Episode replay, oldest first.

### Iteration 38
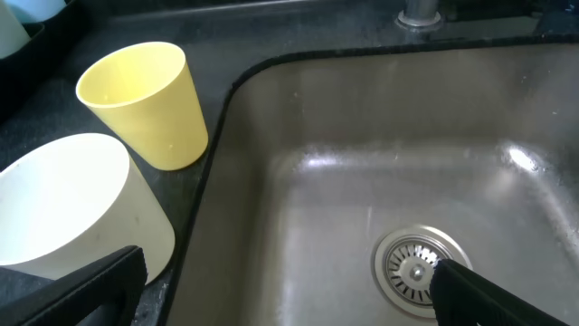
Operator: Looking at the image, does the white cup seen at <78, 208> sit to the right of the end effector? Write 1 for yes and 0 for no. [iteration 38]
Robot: 0

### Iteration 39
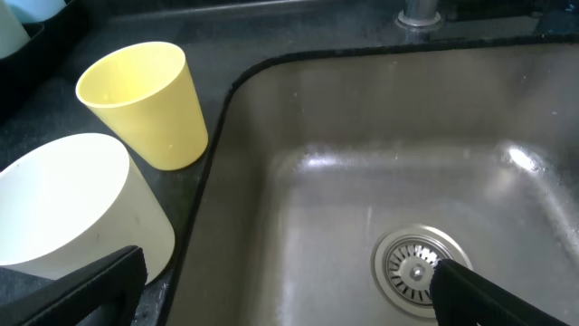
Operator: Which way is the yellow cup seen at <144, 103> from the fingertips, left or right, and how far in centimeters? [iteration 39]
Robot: 9.8 to the left
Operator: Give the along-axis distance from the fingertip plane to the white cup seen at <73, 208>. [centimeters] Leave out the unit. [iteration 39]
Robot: 3.9
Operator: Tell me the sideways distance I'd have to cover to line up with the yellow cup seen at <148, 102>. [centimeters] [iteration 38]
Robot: 9.5 to the left
